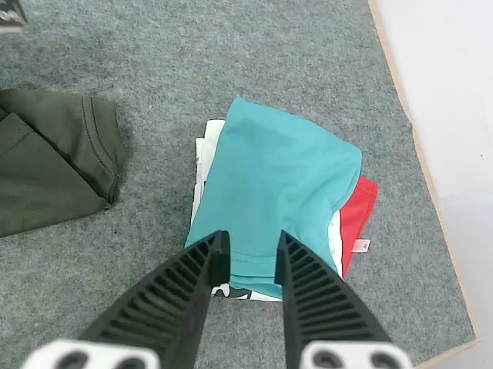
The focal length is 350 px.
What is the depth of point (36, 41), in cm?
32.3
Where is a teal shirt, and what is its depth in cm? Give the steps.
Position in the image: (277, 185)
Endpoints: (250, 288), (303, 118)
Size in the image = sqrt((303 - 250)^2 + (288 - 118)^2) = 178 px
True size ≈ 16.4 cm
Distance = focal length * true size / size in the image = 350 * 16.4 / 178 = 32.2 cm
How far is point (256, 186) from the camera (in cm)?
30.8
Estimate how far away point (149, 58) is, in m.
0.36
